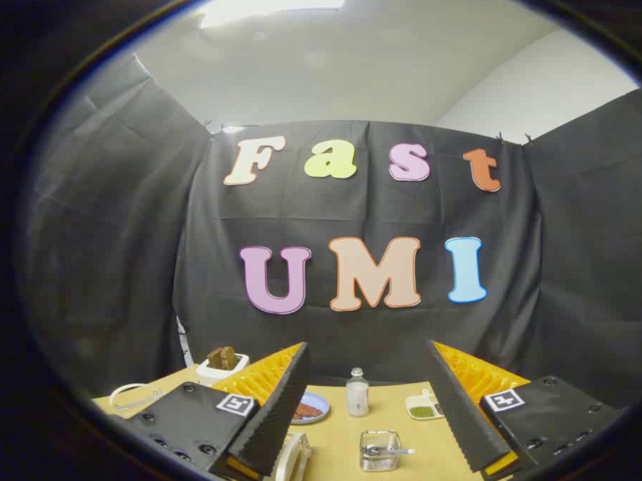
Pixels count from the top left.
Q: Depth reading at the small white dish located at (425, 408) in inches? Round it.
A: ~18 inches
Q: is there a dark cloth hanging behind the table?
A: yes, black fabric hangs behind it.
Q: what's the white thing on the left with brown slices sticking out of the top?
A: a toaster with bread
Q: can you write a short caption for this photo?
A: a two-jawed gripper over a table of food and kitchen items, with colorful letters on the backdrop.
